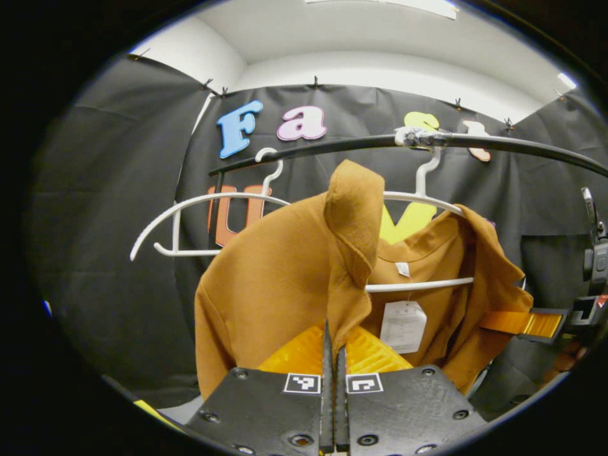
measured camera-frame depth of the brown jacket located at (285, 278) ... 140 millimetres
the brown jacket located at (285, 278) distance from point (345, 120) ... 835 millimetres
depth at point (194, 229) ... 814 millimetres
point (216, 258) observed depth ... 145 millimetres
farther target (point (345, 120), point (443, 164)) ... point (345, 120)
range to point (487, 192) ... 575 millimetres
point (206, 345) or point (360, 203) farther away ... point (206, 345)
